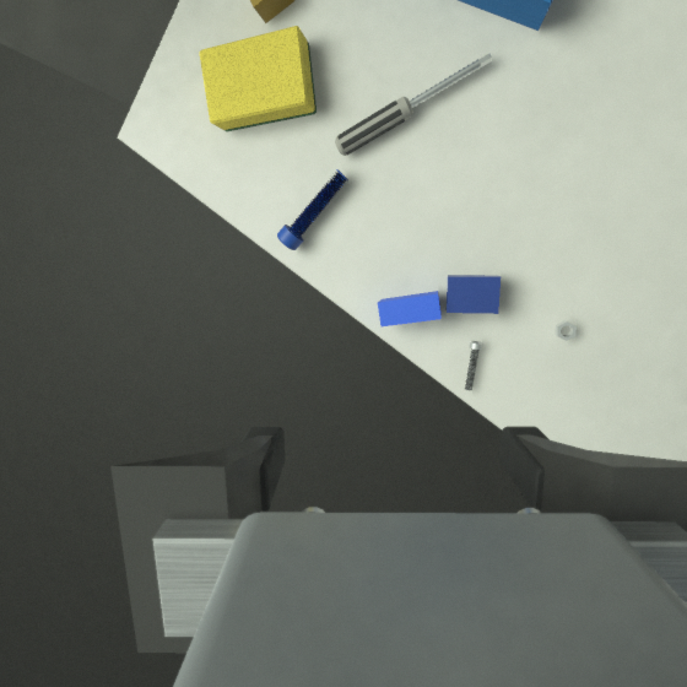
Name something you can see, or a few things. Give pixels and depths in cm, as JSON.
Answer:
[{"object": "screwdriver", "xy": [398, 112], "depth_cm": 38.5}, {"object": "sponge", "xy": [259, 80], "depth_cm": 39.3}, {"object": "bolt", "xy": [472, 363], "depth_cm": 42.5}, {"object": "block", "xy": [410, 308], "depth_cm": 40.5}, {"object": "nut", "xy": [571, 333], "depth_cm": 40.5}]

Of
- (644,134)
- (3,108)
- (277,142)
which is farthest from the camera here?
(3,108)

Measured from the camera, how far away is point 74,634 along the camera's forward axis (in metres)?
1.761

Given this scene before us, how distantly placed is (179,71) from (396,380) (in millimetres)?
948

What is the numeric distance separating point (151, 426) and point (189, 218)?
0.709m

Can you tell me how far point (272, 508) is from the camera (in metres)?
1.424

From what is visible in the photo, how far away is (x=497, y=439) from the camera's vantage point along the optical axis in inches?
47.74

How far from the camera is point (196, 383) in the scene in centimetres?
139.0

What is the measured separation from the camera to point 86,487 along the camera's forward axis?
158.4 centimetres

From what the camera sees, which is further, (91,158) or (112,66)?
(91,158)

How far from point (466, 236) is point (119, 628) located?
6.713 ft

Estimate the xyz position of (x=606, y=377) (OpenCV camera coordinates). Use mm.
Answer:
(252, 32, 410)

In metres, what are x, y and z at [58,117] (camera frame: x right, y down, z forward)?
(-0.871, -0.691, 1.305)

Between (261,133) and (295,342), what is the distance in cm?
88.1

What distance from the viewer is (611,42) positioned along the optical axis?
1.170 feet

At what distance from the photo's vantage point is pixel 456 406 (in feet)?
3.998

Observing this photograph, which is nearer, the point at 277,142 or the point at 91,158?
the point at 277,142

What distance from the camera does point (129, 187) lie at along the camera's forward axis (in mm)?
1301
